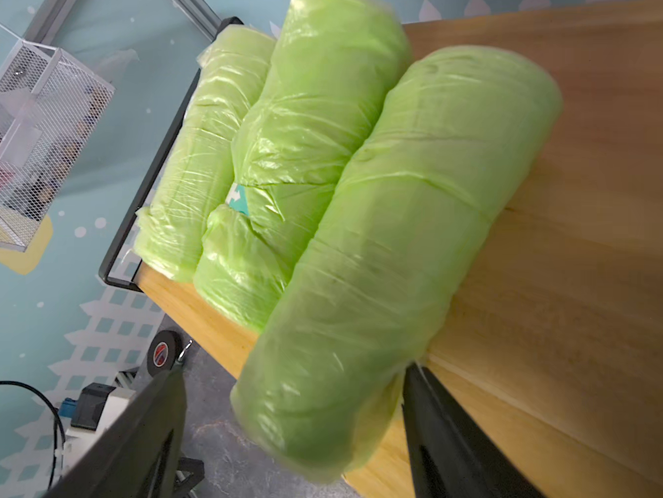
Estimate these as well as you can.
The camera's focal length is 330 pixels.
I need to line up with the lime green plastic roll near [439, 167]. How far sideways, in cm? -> 4.4 cm to the right
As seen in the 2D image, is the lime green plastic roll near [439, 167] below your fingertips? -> no
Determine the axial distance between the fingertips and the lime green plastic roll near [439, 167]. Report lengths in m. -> about 0.031 m
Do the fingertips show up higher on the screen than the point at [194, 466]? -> yes
